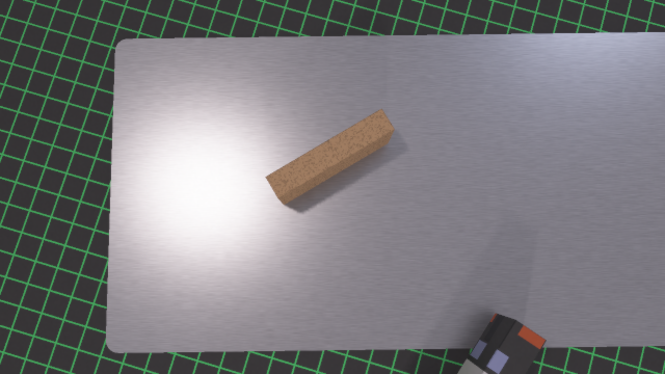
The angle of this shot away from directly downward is 7 degrees.
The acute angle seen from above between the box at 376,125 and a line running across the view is 31 degrees.
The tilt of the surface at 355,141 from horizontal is 0 degrees.
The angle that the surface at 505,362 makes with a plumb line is 90 degrees.
